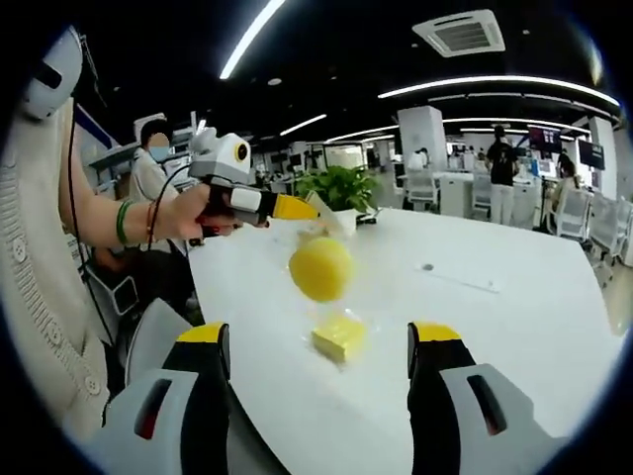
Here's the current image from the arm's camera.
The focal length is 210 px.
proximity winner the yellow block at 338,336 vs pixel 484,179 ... yellow block at 338,336
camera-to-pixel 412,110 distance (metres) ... 4.4
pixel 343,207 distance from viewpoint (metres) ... 0.9
